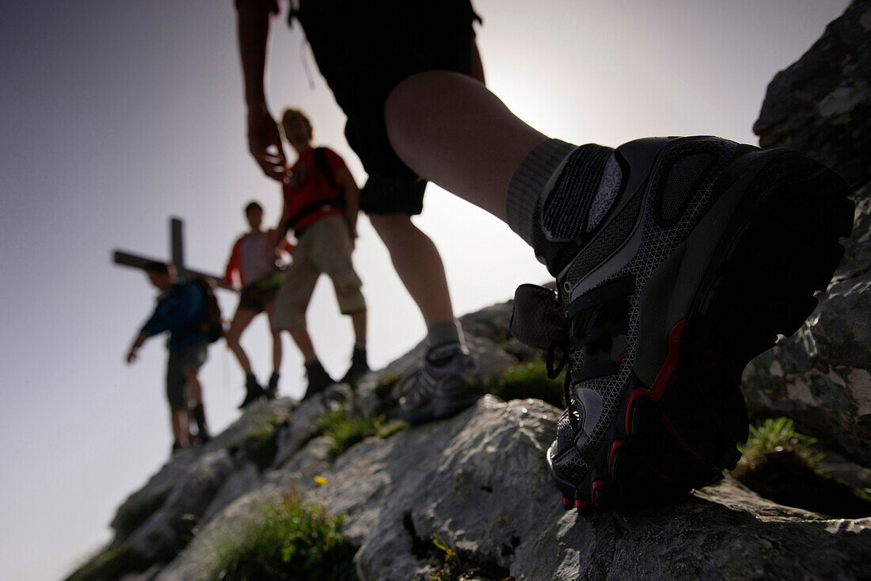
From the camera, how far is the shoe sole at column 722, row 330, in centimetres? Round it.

33

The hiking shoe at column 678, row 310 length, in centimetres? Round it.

27

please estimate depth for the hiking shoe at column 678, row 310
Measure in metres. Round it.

0.34

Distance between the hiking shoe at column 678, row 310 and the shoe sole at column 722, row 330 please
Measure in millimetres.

28

